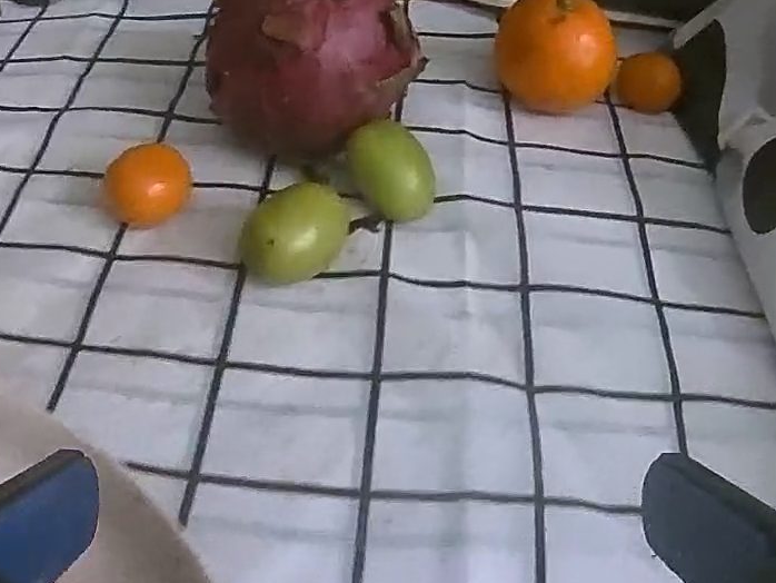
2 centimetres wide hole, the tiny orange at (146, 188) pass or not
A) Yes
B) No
B) No
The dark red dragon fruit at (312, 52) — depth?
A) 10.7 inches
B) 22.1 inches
A) 10.7 inches
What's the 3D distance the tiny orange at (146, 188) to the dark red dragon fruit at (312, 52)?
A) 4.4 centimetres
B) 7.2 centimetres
B) 7.2 centimetres
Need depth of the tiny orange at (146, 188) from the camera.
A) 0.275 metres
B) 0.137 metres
A) 0.275 metres
